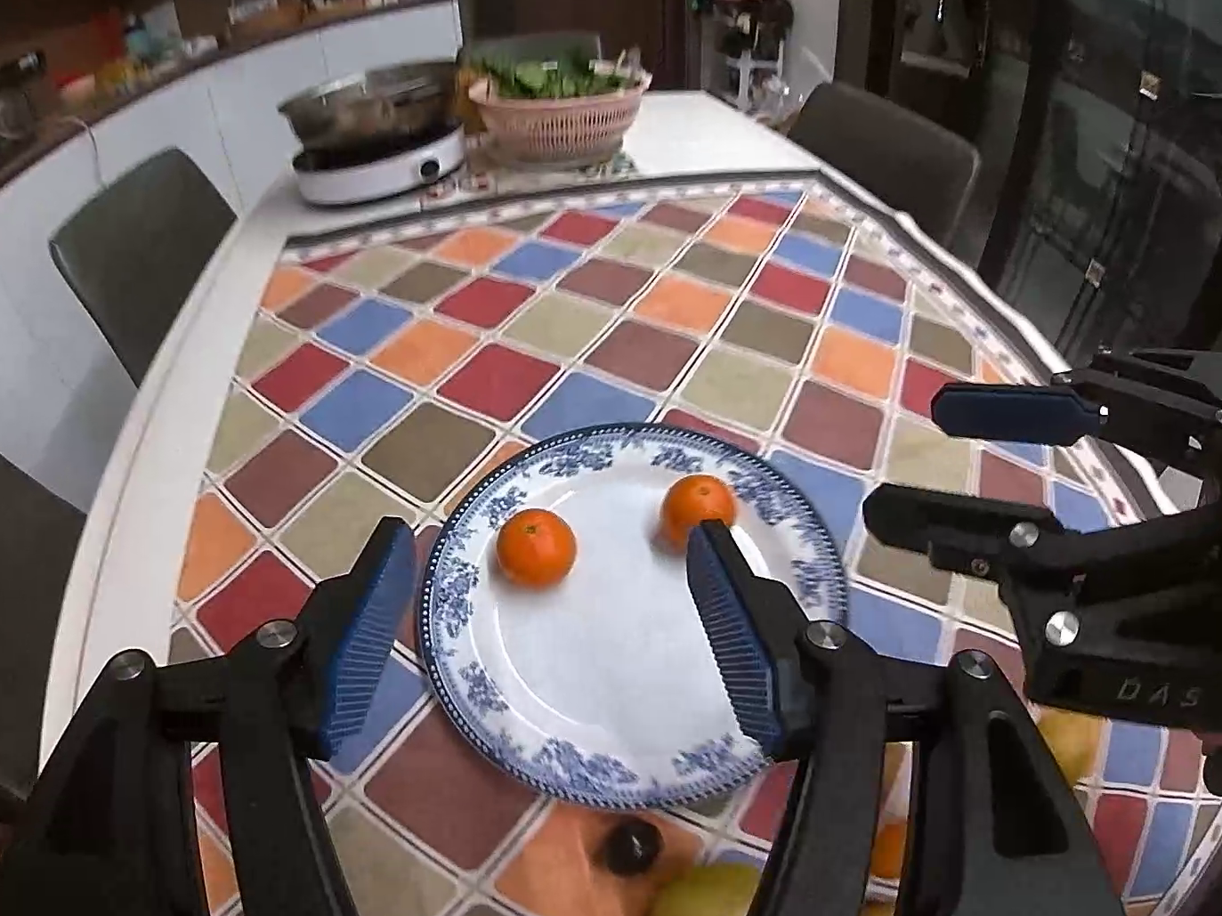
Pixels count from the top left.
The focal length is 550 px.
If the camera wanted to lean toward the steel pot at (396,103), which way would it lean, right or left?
left
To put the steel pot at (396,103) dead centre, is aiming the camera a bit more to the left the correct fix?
yes
